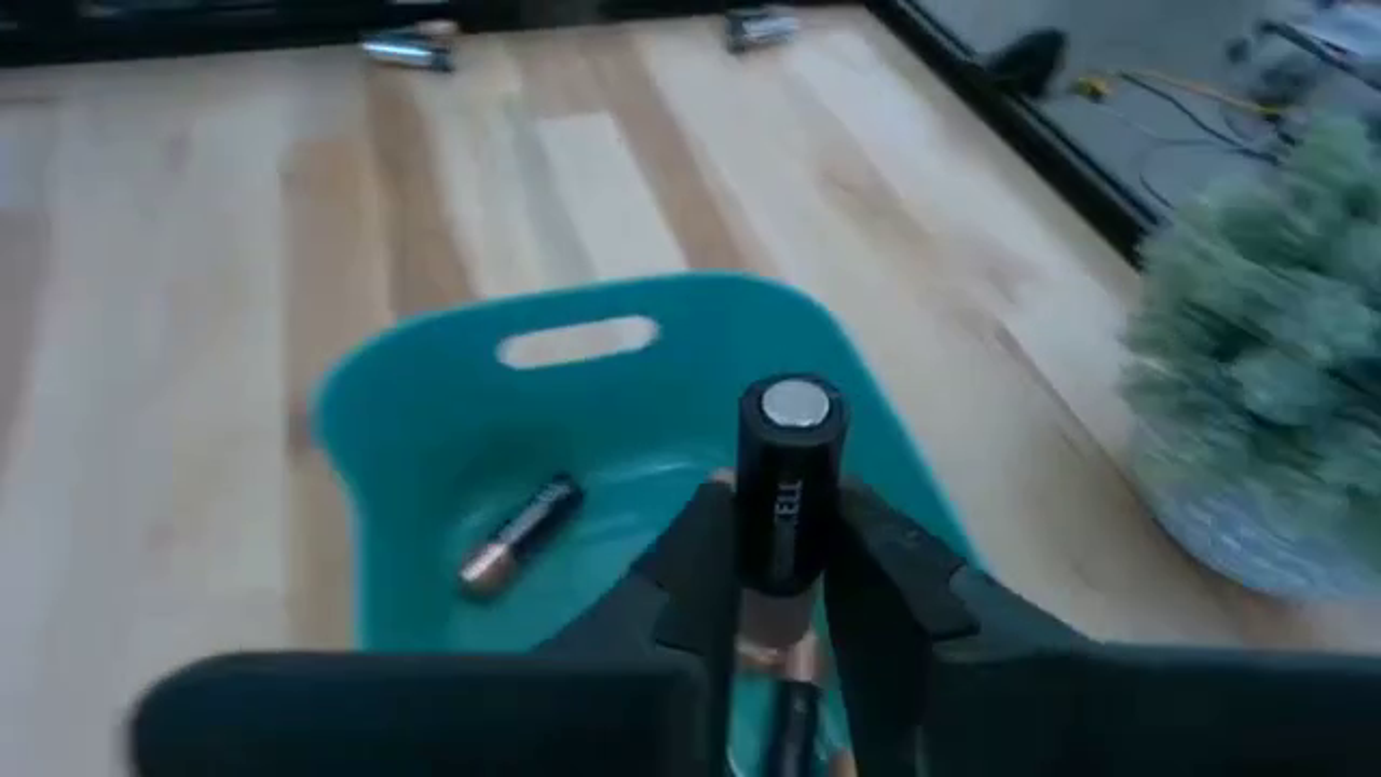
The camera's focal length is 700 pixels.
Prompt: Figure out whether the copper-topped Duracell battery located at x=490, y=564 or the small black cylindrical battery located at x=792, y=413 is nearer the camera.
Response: Should be the small black cylindrical battery.

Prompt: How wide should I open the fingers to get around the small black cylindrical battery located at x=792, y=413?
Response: I'd say 1.3 cm.

